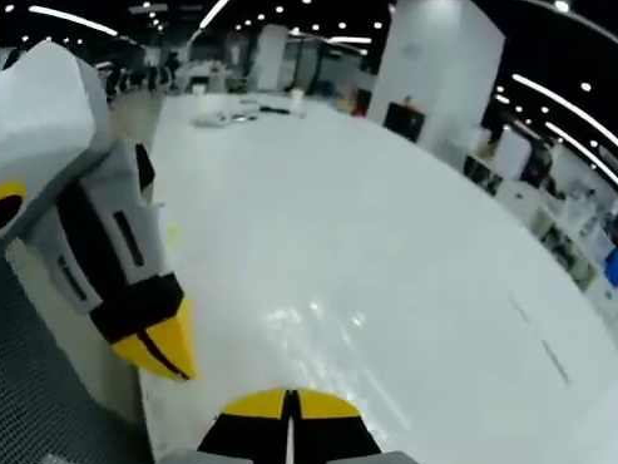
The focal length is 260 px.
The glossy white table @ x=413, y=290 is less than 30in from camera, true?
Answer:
Yes.
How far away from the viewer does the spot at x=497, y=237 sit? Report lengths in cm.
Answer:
59.7cm.
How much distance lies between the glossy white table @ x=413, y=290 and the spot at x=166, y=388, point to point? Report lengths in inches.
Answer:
12.6in.
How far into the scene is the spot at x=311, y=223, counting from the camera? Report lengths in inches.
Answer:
16.2in.
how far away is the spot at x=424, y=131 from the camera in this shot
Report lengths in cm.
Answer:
225.5cm.
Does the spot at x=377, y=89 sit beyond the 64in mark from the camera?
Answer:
Yes.
